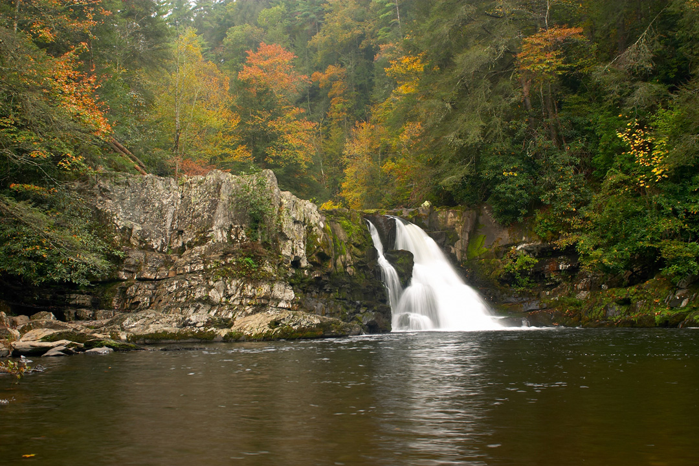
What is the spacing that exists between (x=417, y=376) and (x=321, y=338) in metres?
8.45

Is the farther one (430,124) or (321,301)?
(430,124)

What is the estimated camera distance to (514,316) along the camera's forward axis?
21125 millimetres

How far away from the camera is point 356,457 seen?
14.3ft

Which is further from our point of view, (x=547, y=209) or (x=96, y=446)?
(x=547, y=209)

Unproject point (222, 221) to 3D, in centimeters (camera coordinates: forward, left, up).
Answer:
(1928, 514, 49)

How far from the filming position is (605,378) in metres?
7.93

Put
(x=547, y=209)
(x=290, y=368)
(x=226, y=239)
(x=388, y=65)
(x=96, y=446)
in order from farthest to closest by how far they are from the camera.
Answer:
(x=388, y=65) > (x=547, y=209) > (x=226, y=239) > (x=290, y=368) > (x=96, y=446)

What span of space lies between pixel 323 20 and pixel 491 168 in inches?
1632

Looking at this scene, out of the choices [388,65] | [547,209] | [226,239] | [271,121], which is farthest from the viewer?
[388,65]

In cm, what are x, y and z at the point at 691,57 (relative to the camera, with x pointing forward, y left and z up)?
(1878, -1353, 695)

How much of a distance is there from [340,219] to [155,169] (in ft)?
33.6

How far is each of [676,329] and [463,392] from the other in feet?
41.5

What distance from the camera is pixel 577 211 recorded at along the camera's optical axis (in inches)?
867

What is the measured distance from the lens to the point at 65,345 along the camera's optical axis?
42.7 ft

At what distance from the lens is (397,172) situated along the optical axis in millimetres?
33219

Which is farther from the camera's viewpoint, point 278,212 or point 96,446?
point 278,212

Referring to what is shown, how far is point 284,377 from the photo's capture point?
29.3 feet

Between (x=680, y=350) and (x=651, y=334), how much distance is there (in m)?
3.93

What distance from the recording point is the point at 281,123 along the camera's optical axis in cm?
3453

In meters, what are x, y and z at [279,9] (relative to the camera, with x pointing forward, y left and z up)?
(55.97, 8.20, 26.36)

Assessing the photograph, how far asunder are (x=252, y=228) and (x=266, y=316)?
163 inches

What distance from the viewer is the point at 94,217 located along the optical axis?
717 inches
